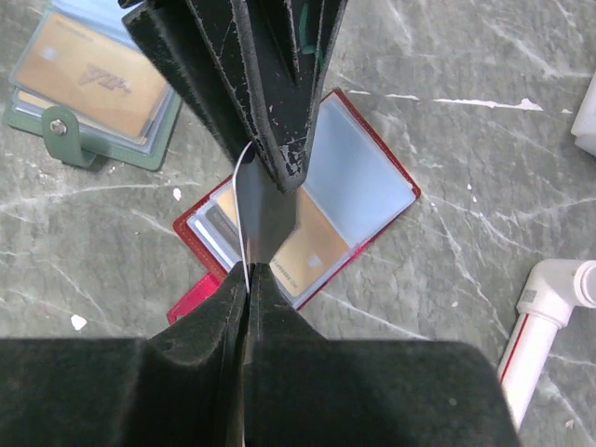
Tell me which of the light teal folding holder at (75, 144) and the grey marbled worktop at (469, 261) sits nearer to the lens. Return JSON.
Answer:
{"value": "light teal folding holder"}
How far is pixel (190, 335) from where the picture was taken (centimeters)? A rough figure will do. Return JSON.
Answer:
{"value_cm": 8}
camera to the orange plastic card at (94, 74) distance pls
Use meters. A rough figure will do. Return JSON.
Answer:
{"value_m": 0.26}
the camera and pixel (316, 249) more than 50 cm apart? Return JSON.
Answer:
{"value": false}
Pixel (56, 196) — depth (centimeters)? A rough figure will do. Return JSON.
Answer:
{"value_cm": 26}
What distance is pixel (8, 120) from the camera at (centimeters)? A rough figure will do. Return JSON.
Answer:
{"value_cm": 25}
